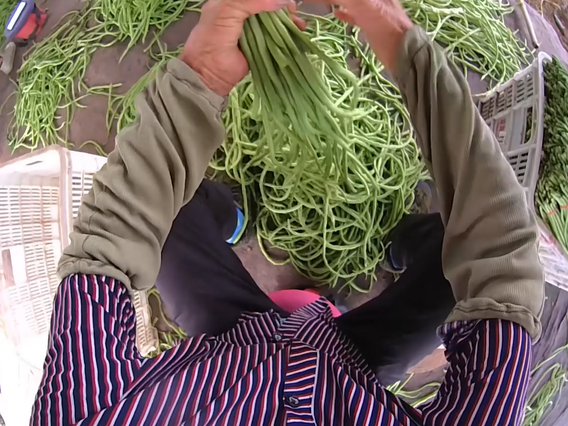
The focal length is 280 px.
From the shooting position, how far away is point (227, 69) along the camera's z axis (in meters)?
0.217

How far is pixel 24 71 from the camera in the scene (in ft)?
2.542

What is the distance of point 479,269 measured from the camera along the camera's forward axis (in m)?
0.189

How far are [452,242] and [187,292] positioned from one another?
318 mm

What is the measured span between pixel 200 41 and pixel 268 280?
0.618 m

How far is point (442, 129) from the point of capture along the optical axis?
203 millimetres

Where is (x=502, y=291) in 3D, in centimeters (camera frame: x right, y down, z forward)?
(17.8, 6.1, 16.6)

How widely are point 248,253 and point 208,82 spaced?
0.555m

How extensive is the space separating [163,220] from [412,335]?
12.95 inches

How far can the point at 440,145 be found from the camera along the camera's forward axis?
0.210 m

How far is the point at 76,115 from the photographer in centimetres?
75.5

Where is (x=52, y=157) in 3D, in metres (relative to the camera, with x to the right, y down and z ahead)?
(-0.472, -0.118, 0.424)

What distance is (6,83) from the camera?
0.806m

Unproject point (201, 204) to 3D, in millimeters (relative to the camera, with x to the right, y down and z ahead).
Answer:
(-109, -11, 358)

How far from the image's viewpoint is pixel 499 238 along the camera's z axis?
185 millimetres

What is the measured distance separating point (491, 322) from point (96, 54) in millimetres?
1204

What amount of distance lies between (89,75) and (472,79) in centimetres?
130.1

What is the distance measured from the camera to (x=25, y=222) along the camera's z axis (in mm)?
600
